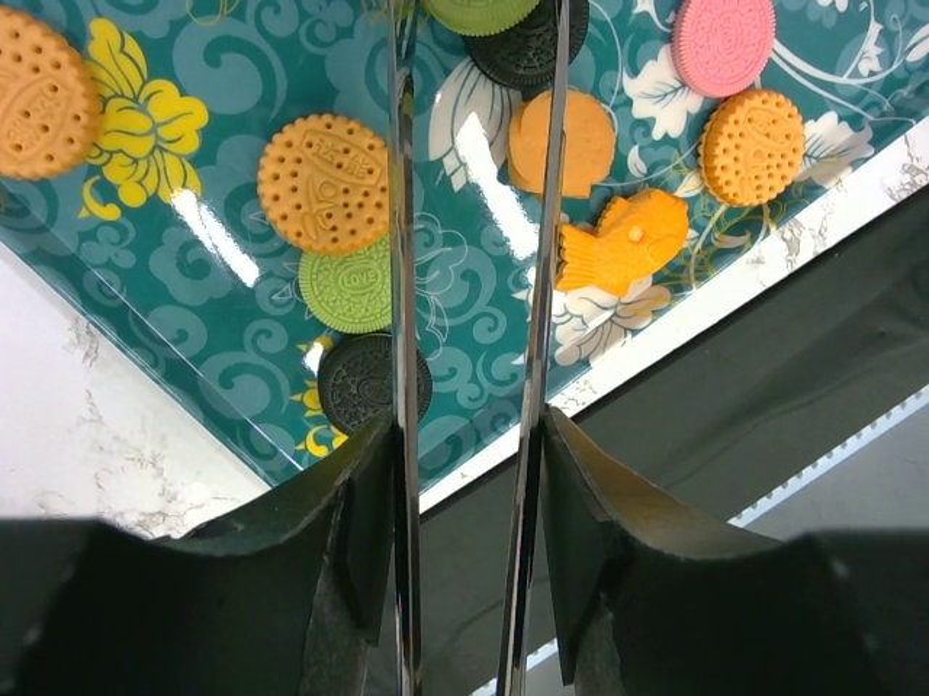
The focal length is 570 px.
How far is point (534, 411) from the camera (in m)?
0.14
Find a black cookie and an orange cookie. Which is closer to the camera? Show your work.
Black cookie: pixel (356, 370), depth ≈ 22.3 cm
Orange cookie: pixel (324, 166), depth ≈ 19.4 cm
Compare the depths: 19.4 < 22.3
Closer to the camera: orange cookie
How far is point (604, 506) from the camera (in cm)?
8.3
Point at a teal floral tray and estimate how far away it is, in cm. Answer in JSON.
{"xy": [153, 235], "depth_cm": 20.0}
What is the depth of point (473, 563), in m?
0.29
